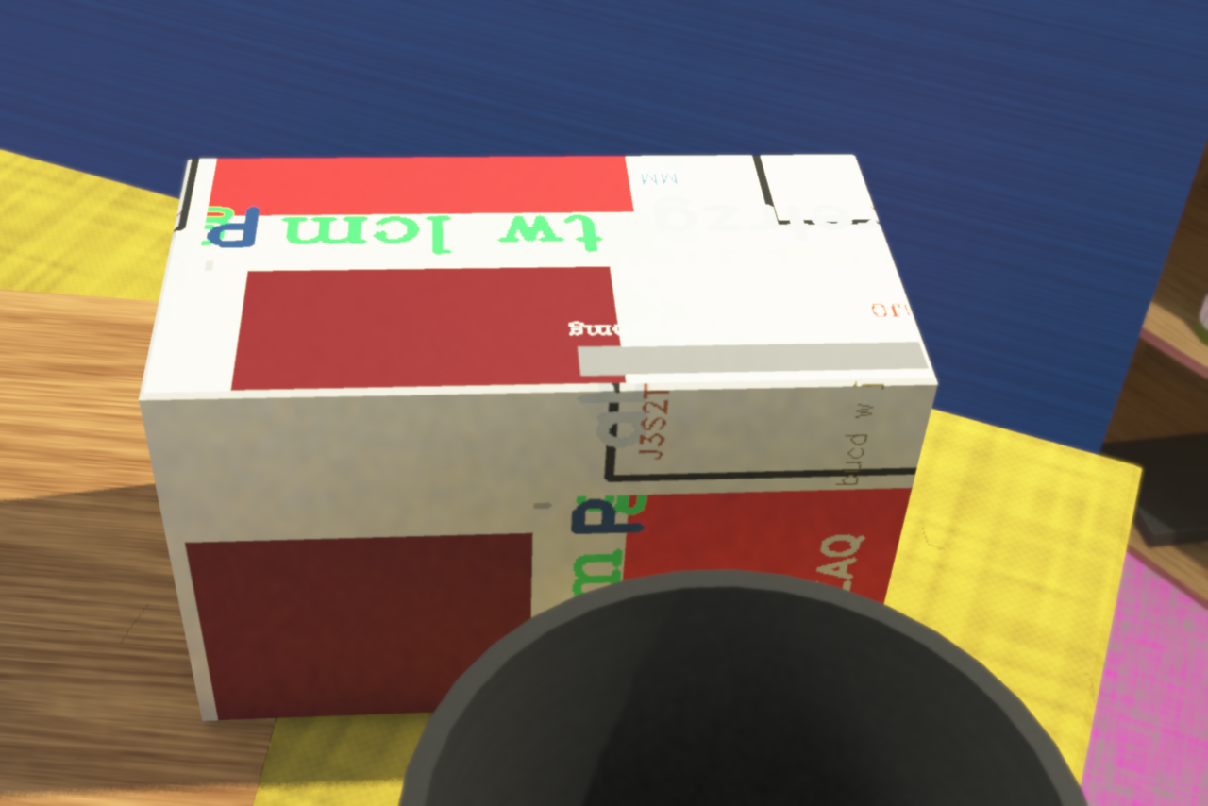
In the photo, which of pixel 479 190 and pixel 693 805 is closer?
pixel 693 805

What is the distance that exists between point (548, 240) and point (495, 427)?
4.1 centimetres

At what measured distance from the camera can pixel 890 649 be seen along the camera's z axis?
0.671ft

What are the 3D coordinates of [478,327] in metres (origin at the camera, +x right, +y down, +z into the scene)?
(-0.020, -0.012, 0.252)

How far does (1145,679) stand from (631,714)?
1307 mm

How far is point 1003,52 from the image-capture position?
624mm

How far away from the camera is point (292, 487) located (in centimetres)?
25.2

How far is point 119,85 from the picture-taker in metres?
0.811

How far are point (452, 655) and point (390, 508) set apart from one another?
39mm

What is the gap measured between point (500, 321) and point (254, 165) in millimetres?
62

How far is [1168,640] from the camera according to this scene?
1.451 metres

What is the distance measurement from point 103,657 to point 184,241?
8.6 cm

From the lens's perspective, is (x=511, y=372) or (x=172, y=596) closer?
(x=511, y=372)

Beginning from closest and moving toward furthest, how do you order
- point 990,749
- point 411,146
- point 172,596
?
point 990,749 < point 172,596 < point 411,146

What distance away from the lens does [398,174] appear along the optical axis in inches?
11.19

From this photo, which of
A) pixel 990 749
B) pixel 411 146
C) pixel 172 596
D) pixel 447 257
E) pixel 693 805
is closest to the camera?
pixel 990 749

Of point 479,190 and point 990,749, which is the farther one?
point 479,190

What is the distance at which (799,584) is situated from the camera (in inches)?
8.17

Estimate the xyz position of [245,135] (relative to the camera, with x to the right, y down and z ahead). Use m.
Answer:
(-0.181, -0.135, 0.800)

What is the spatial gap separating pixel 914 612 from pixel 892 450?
72mm

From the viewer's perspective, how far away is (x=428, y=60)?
0.729 metres

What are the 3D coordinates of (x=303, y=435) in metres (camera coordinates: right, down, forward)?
(-0.046, 0.005, 0.245)

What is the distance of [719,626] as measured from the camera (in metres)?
0.210
